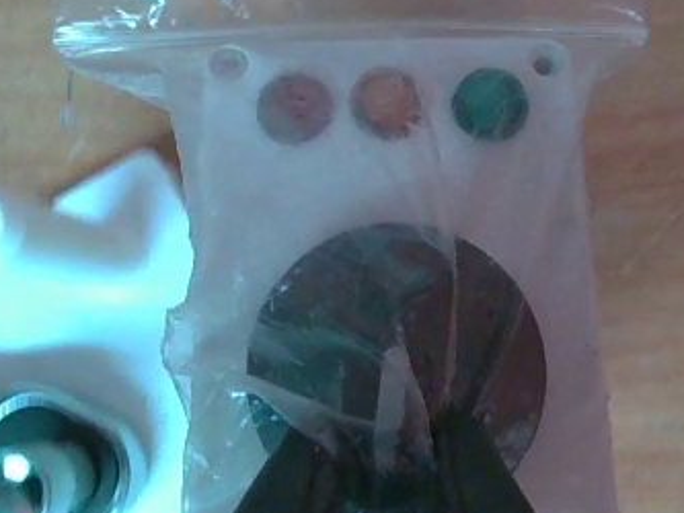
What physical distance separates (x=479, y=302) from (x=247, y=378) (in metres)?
0.03

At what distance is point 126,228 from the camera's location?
7.39 inches

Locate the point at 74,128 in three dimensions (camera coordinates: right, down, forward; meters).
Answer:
(-0.070, -0.034, 0.211)

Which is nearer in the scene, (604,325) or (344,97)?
(344,97)

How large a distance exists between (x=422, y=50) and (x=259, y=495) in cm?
6.1

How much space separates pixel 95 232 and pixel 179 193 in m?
0.03

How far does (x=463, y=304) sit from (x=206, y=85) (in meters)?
0.05

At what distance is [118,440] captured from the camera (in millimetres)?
183

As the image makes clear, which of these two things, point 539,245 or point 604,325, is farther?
point 604,325

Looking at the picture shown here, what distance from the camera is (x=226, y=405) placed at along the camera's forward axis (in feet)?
0.31

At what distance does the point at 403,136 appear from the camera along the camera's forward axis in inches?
4.00

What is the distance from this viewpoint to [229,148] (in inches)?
4.07

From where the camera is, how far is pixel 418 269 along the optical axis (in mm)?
95

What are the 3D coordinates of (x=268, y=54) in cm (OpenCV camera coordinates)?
(-1.0, -2.8, 10.8)

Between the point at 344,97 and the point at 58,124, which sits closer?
the point at 344,97

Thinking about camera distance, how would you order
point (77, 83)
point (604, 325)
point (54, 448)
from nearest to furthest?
1. point (54, 448)
2. point (604, 325)
3. point (77, 83)

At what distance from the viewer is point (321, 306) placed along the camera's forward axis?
0.09 meters

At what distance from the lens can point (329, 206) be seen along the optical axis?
0.10m

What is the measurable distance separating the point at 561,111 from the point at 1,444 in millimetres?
133

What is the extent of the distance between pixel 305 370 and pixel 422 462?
1.6cm

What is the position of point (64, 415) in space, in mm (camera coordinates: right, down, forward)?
(-59, 34, 178)

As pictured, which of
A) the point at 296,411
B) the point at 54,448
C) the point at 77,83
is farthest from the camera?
the point at 77,83

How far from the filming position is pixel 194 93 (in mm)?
111
